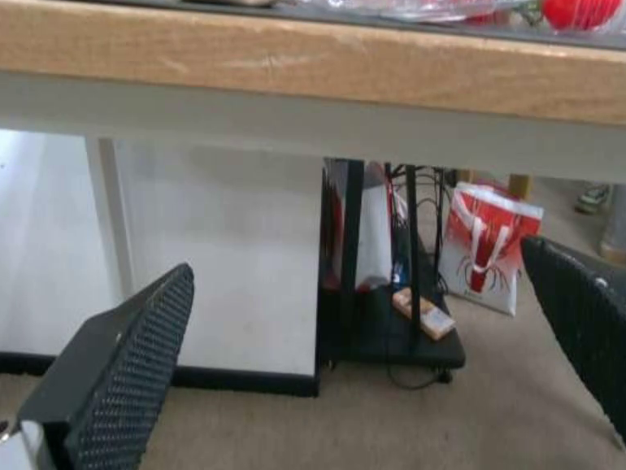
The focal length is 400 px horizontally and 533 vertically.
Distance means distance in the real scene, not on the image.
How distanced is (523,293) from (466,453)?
2.441 ft

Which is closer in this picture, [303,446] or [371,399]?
[303,446]

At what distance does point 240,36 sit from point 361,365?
1.063 meters

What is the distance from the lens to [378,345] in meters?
1.099

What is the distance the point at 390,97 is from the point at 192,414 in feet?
3.149

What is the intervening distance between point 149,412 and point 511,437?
43.54 inches

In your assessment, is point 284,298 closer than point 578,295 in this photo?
No

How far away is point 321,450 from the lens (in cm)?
93.0

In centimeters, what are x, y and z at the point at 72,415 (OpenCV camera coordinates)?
(-4.0, 2.3, 6.7)

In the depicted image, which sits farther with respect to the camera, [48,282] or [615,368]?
[48,282]

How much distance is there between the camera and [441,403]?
3.463 ft

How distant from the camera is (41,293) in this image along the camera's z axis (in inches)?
38.39

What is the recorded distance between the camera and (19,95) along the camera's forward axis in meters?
0.180

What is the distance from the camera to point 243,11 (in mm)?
171

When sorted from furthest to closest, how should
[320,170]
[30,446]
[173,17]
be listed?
[320,170] → [173,17] → [30,446]

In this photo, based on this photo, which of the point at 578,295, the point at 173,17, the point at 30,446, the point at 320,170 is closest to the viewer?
the point at 30,446

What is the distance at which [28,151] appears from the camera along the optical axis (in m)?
0.860

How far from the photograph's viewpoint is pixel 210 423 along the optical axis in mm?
970

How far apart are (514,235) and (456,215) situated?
0.631ft

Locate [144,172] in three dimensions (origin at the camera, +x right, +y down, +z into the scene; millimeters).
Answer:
(-364, -101, 867)

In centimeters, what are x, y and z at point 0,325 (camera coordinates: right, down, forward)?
(-78.6, 17.1, 100.9)

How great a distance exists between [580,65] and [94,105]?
0.209m

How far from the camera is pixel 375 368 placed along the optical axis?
114.2 cm
